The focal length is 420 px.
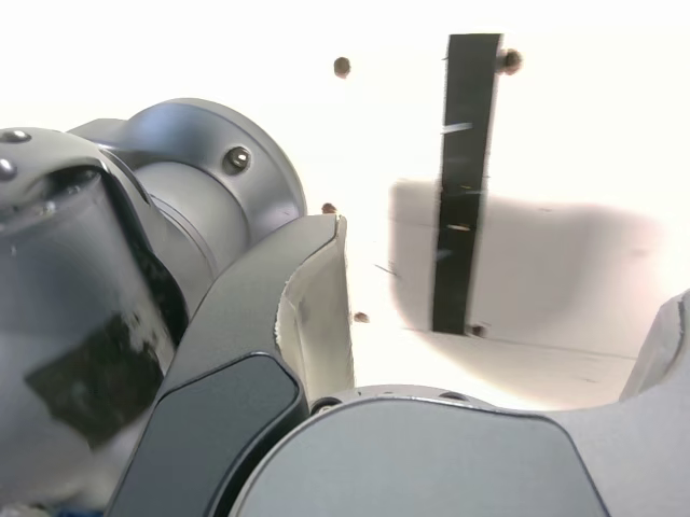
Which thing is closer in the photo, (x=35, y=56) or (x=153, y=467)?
(x=153, y=467)

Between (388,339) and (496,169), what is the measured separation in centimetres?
12.0

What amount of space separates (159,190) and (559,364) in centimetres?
22.1

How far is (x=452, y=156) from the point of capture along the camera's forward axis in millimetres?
181

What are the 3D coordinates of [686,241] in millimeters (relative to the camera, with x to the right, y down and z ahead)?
(145, -7, 176)

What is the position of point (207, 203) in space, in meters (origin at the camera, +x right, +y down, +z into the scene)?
(-0.058, -0.024, 0.182)

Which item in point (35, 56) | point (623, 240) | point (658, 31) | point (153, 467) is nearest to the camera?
point (153, 467)

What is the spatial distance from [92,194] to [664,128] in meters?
0.197

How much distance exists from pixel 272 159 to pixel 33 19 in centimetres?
12.7

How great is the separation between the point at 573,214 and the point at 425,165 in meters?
0.067

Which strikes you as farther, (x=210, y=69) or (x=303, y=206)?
(x=303, y=206)

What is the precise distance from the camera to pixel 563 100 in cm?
15.8

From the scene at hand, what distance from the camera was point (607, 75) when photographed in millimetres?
150

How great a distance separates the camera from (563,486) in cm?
4.9

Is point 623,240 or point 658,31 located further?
point 623,240

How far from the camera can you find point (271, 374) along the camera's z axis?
0.071 meters

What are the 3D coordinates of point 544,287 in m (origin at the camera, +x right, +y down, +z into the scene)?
(0.100, 0.014, 0.205)

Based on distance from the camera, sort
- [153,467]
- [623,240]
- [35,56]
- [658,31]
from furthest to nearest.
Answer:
[35,56] > [623,240] > [658,31] > [153,467]

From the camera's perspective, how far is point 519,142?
17.0cm

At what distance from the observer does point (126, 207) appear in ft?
0.437

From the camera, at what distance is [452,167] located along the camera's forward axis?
0.601ft

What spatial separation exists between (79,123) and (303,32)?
13.4cm

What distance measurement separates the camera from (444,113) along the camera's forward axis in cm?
17.1
